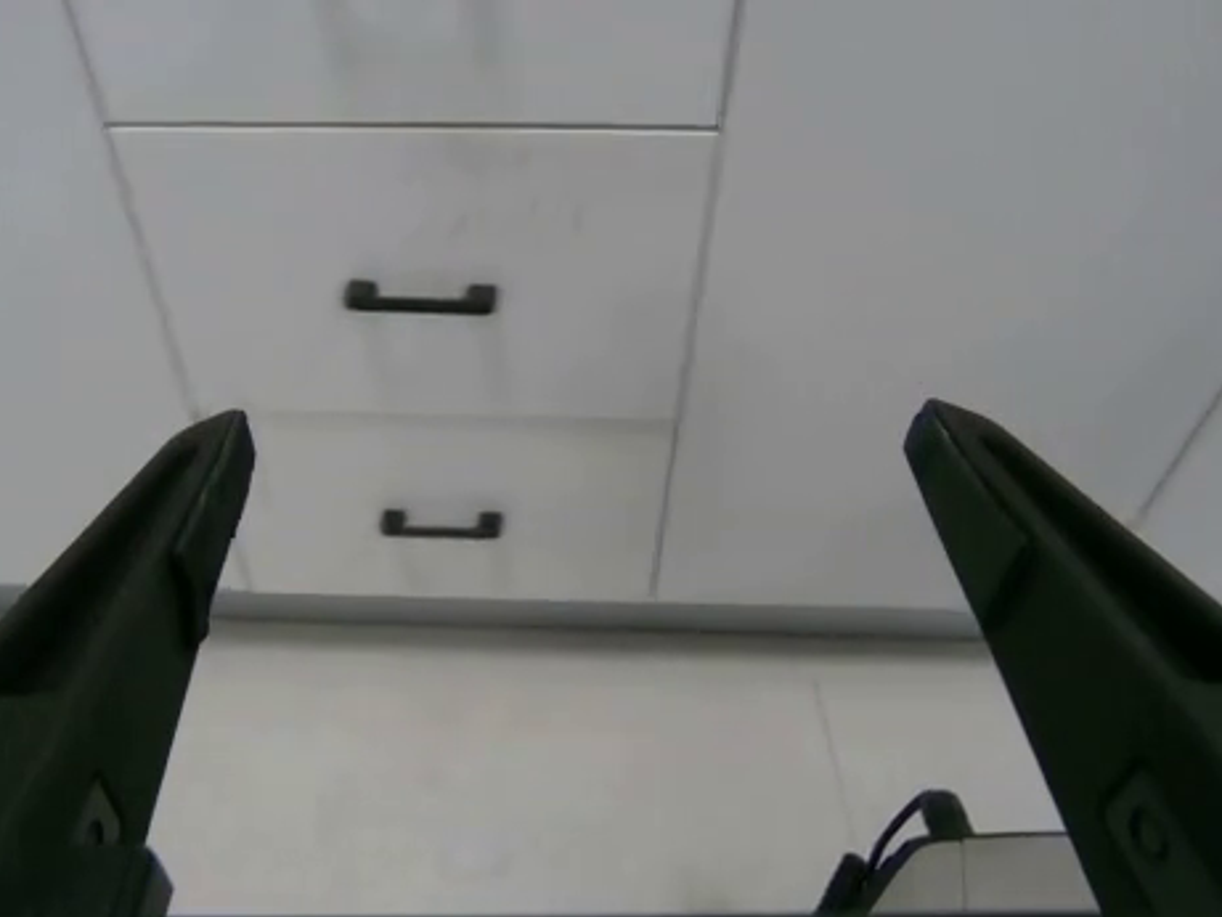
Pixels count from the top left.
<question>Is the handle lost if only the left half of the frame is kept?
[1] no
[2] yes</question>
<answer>1</answer>
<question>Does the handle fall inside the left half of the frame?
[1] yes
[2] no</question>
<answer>1</answer>
